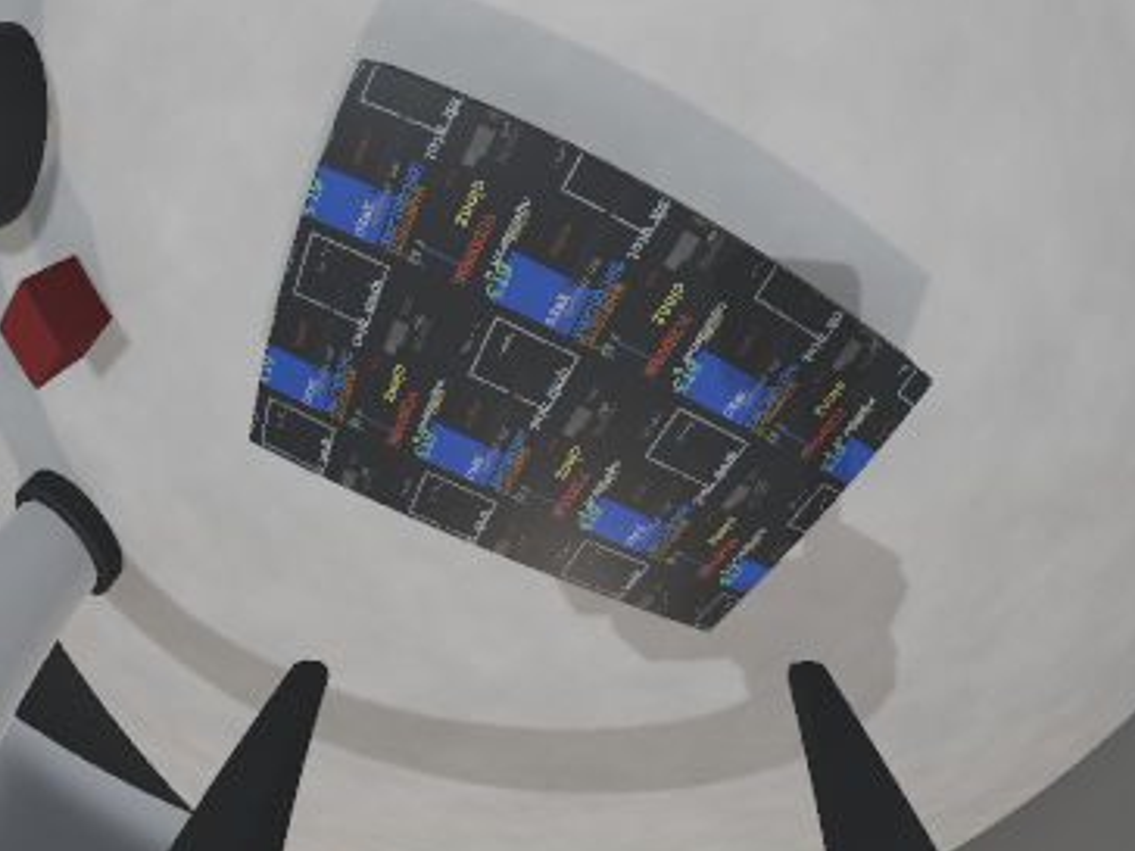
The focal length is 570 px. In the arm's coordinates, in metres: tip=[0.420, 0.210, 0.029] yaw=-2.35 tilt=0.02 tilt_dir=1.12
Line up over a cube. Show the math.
Cube: at (54, 319)
Spot straight below the gripper: (571, 441)
Gap right in the picture ~ -0.211 m
Gap up in the picture ~ 0.063 m
Picture right, in the arm's axes = (cos(yaw), sin(yaw)) = (cos(-2.35), sin(-2.35)) = (-0.703, -0.711)
Picture up, in the arm's axes = (-sin(yaw), cos(yaw)) = (0.711, -0.703)
Move = gap right * picture right + gap up * picture up = -0.211 * (-0.703, -0.711) + 0.063 * (0.711, -0.703) = (0.193, 0.106) m
Goal = tip + move = (0.420, 0.210) + (0.193, 0.106) = (0.613, 0.316) m
Length of the move = sqrt(0.193**2 + 0.106**2) = 0.220 m
Lined up before moving (within 0.02 m)? 0.220 >= 0.02, so no
